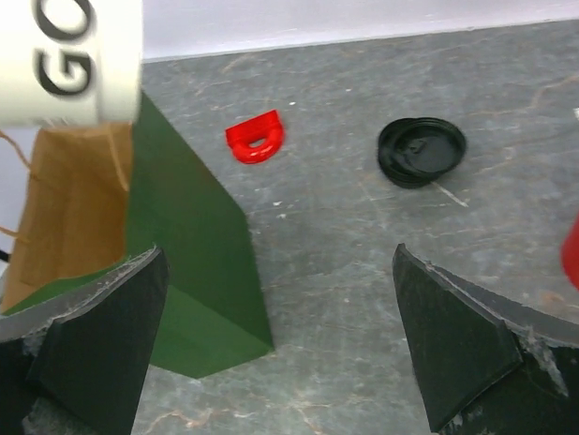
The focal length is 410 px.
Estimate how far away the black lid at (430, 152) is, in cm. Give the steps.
Actual size ≈ 10.5 cm
Edges: (378, 152), (465, 152)
Size in pixels = 465 - 378 = 87 px
Depth = focal length × actual size / size in pixels = 410 × 10.5 / 87 = 49.5 cm
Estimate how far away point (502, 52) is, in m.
0.602
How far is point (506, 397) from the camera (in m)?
0.075
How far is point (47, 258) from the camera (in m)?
0.353
